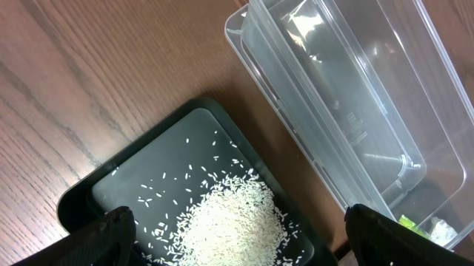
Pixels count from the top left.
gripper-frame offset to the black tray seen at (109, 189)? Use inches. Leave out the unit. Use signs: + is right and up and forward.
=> (-5.6, -3.9, 5.4)
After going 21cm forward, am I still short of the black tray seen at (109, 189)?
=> no
